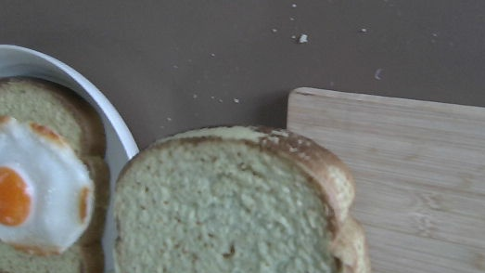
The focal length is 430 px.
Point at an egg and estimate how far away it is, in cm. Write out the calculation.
Pixel: (46, 183)
Opposite edges: (47, 128), (47, 254)
Size in the image = 254 − 128 = 126 px
Real size ≈ 8.1 cm
Distance = focal length × real size ÷ size in the image = 430 × 8.1 ÷ 126 = 27.6 cm
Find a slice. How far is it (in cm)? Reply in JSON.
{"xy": [234, 219], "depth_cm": 13.4}
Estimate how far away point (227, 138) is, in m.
0.135
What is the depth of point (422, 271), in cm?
20.0
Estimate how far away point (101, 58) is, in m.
0.273
